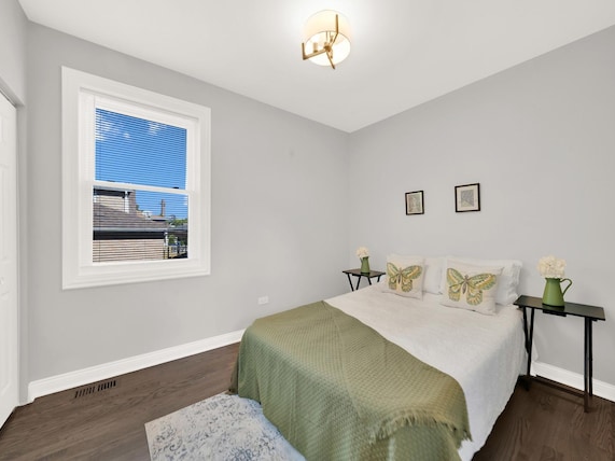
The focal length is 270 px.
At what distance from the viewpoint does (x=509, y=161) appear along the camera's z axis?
2.51 meters

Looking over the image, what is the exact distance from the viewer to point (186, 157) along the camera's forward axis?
2.82 metres

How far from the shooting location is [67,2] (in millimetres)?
1831

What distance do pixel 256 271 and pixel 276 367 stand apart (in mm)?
1641

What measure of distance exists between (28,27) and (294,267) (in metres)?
3.18

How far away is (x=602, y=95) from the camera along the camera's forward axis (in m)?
2.05

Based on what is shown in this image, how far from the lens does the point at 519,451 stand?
59.6 inches

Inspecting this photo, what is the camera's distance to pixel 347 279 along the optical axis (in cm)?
409

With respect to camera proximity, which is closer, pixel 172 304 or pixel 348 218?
pixel 172 304

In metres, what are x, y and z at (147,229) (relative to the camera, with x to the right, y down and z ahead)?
(-1.56, 0.00, 2.59)

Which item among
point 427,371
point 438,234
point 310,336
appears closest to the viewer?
point 427,371

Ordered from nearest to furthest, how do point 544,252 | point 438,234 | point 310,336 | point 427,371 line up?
point 427,371
point 310,336
point 544,252
point 438,234

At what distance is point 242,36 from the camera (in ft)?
6.91

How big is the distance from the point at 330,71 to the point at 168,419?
3.12 meters

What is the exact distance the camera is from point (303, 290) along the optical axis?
363cm

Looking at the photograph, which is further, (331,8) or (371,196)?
(371,196)

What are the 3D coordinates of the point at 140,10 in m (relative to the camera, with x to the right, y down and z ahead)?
(-1.18, -1.55, 1.88)

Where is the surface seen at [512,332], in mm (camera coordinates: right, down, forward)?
(1484, 738, 1927)

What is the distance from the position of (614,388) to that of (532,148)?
1.97 meters

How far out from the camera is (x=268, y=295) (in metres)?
3.28

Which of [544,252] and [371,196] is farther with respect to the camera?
[371,196]

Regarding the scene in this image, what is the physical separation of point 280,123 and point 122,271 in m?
2.39

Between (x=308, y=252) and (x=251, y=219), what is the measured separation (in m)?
0.98
